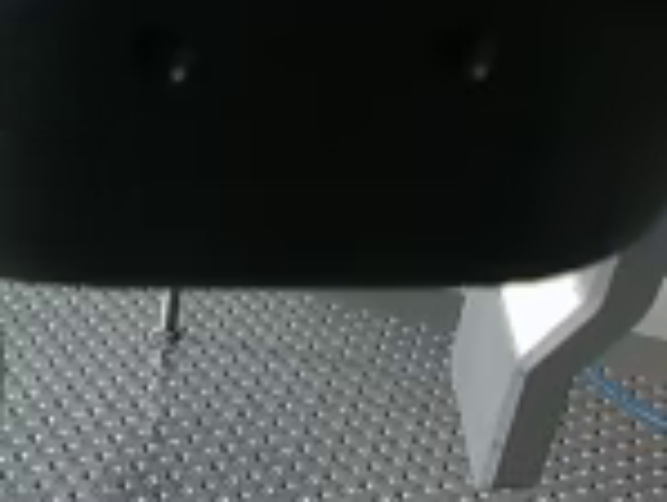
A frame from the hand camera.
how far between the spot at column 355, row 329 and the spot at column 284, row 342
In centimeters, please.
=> approximately 5.5 cm
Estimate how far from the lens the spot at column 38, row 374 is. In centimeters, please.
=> approximately 78.8 cm
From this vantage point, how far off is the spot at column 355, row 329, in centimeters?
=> approximately 90.8 cm
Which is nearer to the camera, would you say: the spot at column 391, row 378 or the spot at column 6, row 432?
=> the spot at column 6, row 432
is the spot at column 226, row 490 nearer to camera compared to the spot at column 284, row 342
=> yes
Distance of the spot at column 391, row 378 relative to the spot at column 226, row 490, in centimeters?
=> approximately 17.5 cm
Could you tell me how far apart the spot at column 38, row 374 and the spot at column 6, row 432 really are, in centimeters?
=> approximately 6.6 cm
